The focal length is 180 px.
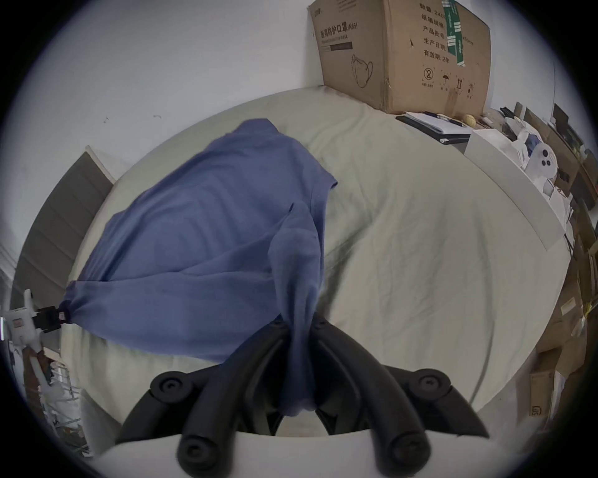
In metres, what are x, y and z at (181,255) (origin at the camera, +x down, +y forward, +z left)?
(0.022, 0.206, 0.158)

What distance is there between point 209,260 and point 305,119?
412 mm

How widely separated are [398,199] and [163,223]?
1.191ft

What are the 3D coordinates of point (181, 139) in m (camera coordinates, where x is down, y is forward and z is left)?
(-0.450, 0.602, 0.530)

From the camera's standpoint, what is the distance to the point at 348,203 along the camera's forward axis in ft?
0.700

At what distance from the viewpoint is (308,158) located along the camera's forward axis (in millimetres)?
266

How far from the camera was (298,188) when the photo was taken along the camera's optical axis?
0.236 metres

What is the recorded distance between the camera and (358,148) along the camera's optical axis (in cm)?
27.8

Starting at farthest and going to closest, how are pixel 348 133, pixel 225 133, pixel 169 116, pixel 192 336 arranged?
pixel 169 116 > pixel 225 133 > pixel 348 133 > pixel 192 336

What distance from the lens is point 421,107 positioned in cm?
35.3

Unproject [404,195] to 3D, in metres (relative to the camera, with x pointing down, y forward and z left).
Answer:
(-0.059, 0.206, -0.141)

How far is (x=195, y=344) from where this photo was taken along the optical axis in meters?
0.140

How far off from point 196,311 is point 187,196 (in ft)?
0.679

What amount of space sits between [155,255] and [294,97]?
2.396ft

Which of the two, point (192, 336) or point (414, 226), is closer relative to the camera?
point (192, 336)

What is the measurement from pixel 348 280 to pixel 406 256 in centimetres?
6.8

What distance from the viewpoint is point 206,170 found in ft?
0.987

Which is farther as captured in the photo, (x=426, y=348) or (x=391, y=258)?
(x=391, y=258)

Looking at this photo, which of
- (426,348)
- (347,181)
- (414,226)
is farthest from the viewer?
(347,181)

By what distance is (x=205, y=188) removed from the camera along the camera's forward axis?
272mm

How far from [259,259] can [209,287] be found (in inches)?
2.52

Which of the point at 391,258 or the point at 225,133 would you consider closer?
the point at 391,258

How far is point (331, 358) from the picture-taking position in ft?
0.200
